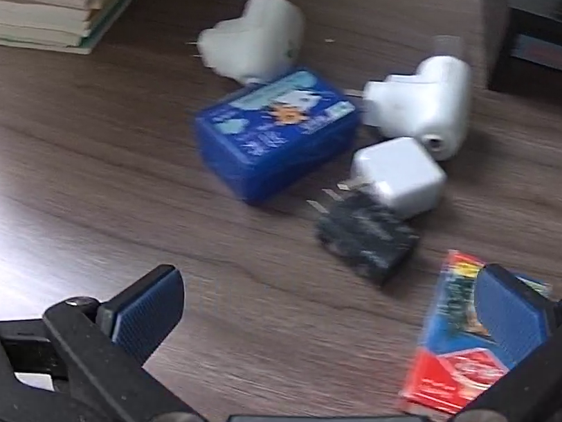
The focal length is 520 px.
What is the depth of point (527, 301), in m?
0.106
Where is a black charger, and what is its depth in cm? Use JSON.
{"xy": [367, 238], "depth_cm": 26.1}
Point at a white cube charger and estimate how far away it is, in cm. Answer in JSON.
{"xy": [399, 177], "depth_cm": 28.6}
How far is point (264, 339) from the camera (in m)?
0.239
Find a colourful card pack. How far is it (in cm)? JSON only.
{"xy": [461, 338], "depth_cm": 22.9}
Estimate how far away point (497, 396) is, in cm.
6.7
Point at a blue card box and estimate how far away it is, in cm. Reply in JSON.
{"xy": [273, 138], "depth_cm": 28.9}
